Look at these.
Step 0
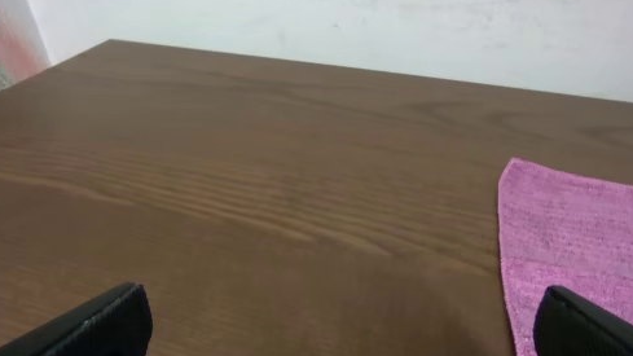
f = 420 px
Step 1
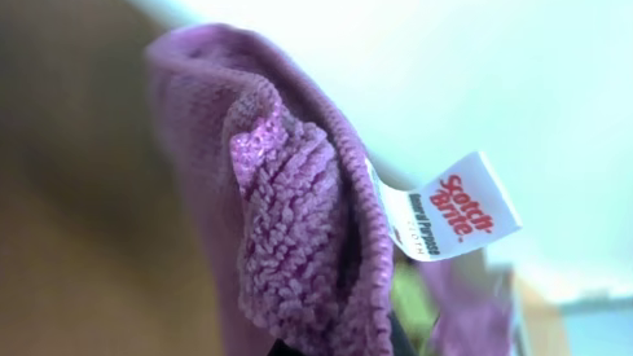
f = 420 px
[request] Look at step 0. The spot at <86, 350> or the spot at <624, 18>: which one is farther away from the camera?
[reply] Looks like the spot at <624, 18>.
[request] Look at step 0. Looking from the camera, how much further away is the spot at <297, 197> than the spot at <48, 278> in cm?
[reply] Around 7.0 centimeters, I think.
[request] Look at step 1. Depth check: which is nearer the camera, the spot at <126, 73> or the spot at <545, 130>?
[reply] The spot at <126, 73> is closer.
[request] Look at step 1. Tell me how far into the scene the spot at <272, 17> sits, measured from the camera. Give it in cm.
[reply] Roughly 33.2 centimeters.
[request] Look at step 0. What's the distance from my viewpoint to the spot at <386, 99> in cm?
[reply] Maybe 54.1 centimeters.
